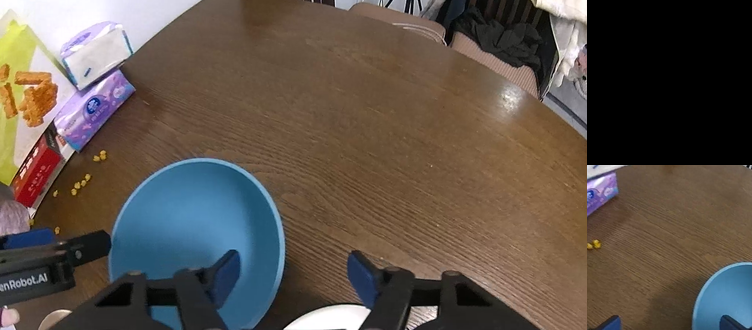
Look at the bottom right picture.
### Compute the depth of the brown table located at (685, 215) in camera coordinates. (Unit: cm)
Approximately 35.3 centimetres.

### Give the depth of the blue bowl located at (750, 302) relative to the camera. (Unit: cm)
About 24.5 centimetres.

### How far into the scene is the spot at (653, 268), counting from the camera (cm)?
It's about 28.5 centimetres away.

### Which has the lower depth value, the spot at (659, 319) or the spot at (653, 221)?
The spot at (659, 319), by the look of it.

### Distance of the blue bowl located at (750, 302) relative to the brown table located at (685, 215) (cm)?
approx 19.2 centimetres

